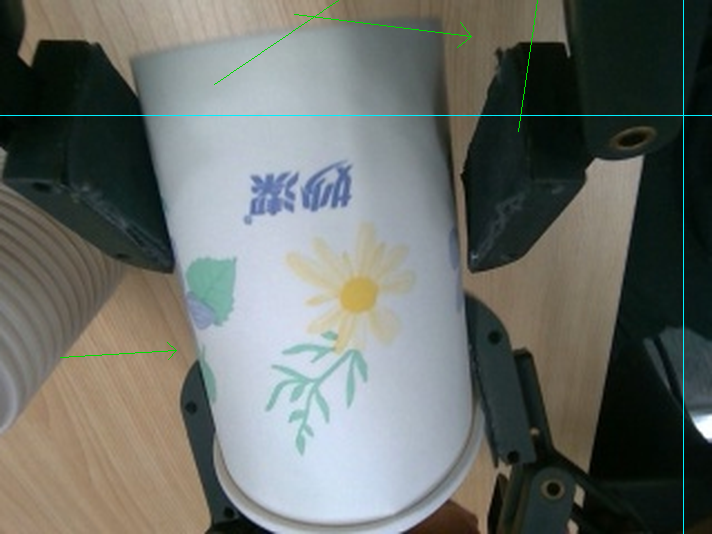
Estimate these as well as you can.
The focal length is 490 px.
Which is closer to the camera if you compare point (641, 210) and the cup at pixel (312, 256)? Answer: the cup at pixel (312, 256)
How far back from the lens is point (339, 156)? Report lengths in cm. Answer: approximately 6.4cm
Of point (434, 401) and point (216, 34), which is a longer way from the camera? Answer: point (216, 34)
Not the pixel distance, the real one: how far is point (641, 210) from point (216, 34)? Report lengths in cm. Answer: approximately 22.5cm
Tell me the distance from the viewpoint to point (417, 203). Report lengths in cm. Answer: approximately 7.1cm
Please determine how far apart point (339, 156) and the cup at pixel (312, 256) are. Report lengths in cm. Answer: approximately 1.4cm
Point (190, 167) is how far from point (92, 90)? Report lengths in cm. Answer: approximately 1.8cm
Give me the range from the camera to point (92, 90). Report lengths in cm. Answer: approximately 6.8cm
